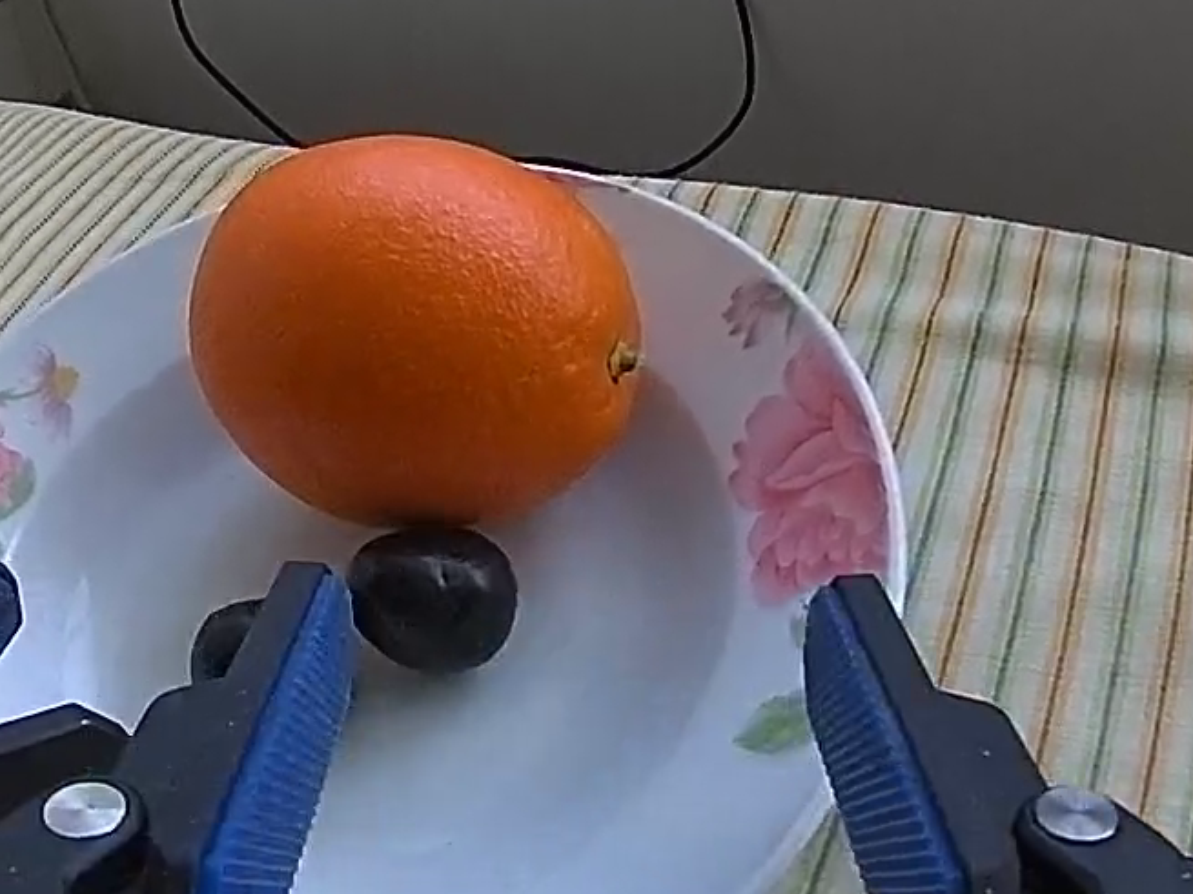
breadth of the large orange at (414, 325):
72 millimeters
camera depth of the large orange at (414, 325):
157 millimeters
